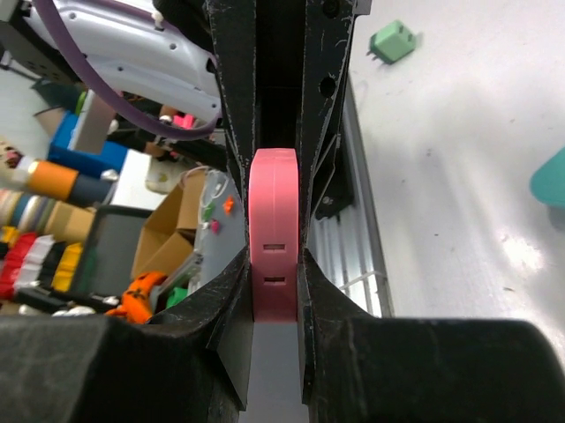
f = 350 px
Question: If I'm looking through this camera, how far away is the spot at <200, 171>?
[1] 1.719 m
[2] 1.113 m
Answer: [2]

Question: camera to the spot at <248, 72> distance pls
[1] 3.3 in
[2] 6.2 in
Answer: [2]

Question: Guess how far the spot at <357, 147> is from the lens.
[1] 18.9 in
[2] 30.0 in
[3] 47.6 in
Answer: [1]

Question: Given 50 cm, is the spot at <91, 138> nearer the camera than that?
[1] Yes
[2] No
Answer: [2]

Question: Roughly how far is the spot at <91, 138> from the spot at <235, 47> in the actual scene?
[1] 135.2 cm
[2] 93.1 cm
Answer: [2]

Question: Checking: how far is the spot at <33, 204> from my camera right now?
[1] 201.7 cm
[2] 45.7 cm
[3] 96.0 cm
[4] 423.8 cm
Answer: [1]

